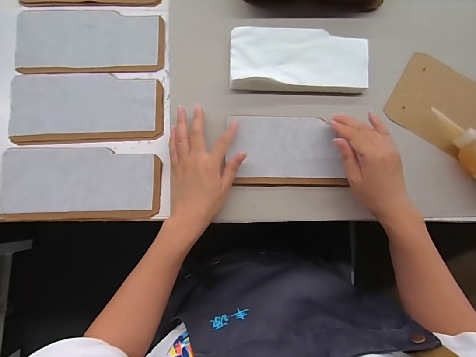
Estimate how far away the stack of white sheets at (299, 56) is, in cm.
43.7
